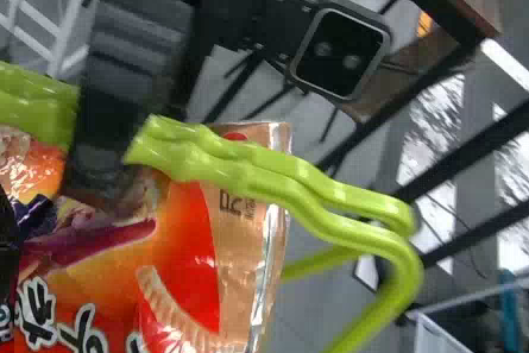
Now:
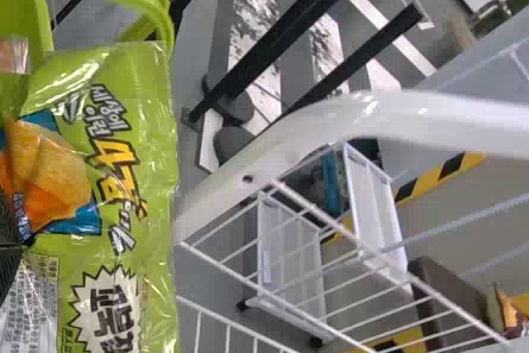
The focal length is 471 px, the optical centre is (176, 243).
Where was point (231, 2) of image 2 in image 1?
[407, 110]
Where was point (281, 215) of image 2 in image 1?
[444, 345]
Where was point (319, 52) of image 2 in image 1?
[504, 165]
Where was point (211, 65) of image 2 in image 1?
[380, 170]
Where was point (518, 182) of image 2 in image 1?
out of view
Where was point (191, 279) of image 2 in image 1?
out of view
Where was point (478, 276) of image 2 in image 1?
out of view
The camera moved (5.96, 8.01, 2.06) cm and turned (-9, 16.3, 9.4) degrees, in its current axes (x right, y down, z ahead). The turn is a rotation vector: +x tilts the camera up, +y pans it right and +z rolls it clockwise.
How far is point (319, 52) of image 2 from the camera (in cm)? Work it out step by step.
In image 1: (504, 165)
Lens distortion: small
With the camera's turn undone = (504, 165) rotated by (9, -16.3, -9.4) degrees = (323, 64)
Parallax in y = 64 - 52 = 12 px
Pixels from centre = 64 - 243 = -179 px
Depth = (focal length * move down - pixels from centre * move ahead) / parallax = (471 * 8.01 - (-179) * 2.06) / 12 = (3772.71 - (-368.74)) / 12 = 4141.45 / 12 = 345.1 cm
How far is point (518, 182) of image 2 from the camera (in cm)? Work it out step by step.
In image 1: out of view, so can't triangulate
Depth by eye ~ 145.1 cm
